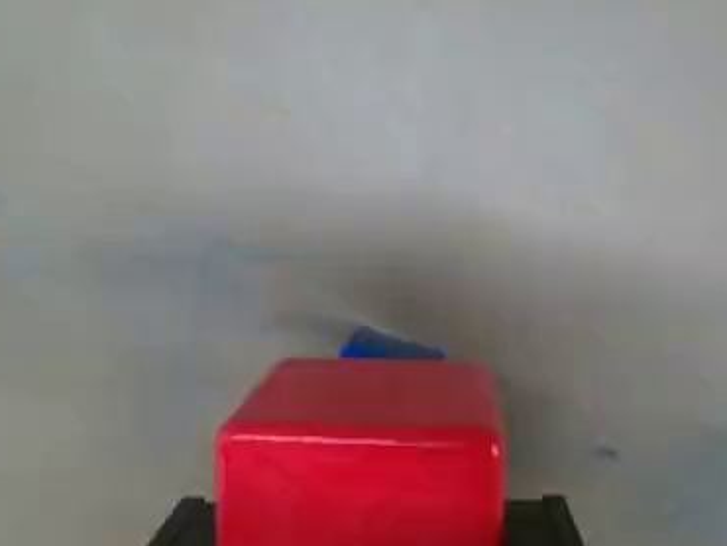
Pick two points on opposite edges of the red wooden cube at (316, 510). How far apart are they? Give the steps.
True size ≈ 4.5 cm
Edges: (215, 508), (504, 516)
Apparent size = √((504 - 215)² + (516 - 508)²) = 289 px
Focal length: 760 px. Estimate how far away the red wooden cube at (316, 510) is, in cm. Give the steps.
Distance from the camera = focal length × true size / apparent size = 760 × 4.5 / 289 = 11.8 cm
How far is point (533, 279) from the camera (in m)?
0.252
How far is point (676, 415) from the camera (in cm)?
25.6
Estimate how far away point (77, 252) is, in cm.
25.5
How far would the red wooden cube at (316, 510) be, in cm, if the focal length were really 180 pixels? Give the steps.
Distance from the camera = focal length × true size / apparent size = 180 × 4.5 / 289 = 2.8 cm
